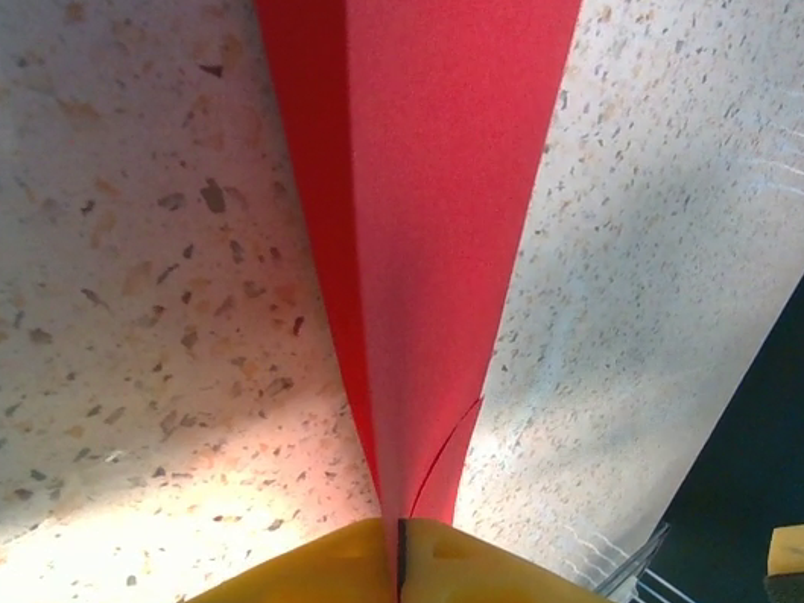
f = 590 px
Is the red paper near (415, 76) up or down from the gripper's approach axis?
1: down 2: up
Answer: 2
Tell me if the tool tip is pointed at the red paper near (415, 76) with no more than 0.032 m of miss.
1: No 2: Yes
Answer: 1
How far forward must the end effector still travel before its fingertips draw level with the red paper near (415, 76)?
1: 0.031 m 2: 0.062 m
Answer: 1
